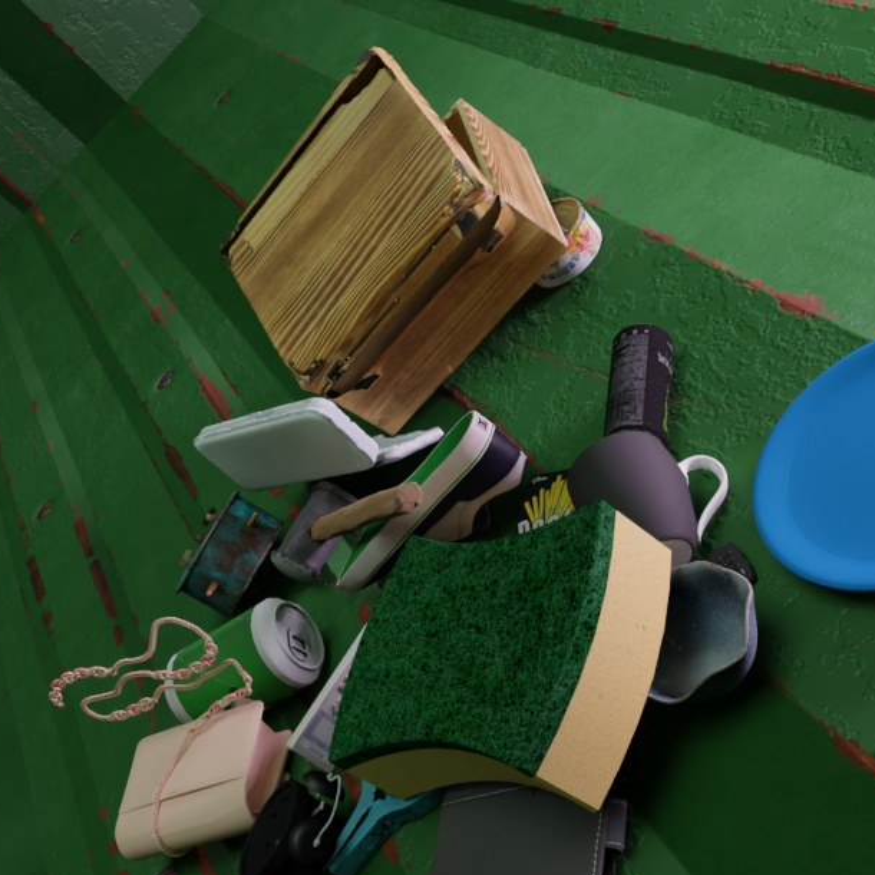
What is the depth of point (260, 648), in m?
1.180
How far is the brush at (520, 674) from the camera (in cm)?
95.3
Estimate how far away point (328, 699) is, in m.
1.123
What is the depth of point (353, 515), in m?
1.156
